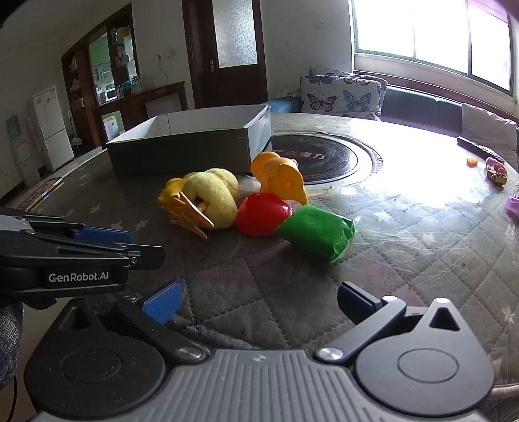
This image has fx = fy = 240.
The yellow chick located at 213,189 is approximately 0.058 m in width.
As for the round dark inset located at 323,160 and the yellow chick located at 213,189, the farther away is the round dark inset.
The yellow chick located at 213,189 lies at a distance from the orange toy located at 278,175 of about 0.067 m.
